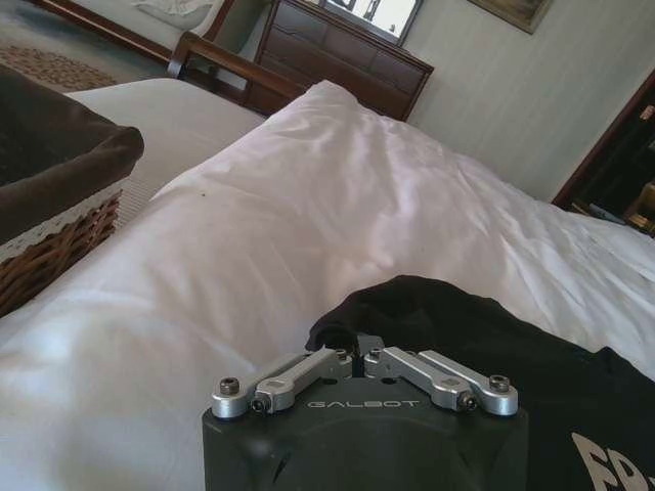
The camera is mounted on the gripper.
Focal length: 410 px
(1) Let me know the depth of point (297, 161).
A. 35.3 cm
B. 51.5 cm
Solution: B
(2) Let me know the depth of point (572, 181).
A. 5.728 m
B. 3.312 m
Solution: B
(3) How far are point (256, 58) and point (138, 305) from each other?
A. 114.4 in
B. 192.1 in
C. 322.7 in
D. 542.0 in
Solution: A
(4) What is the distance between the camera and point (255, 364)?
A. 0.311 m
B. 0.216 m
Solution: B
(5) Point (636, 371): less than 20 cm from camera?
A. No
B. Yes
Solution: A
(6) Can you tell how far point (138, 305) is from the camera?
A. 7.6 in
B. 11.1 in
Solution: A
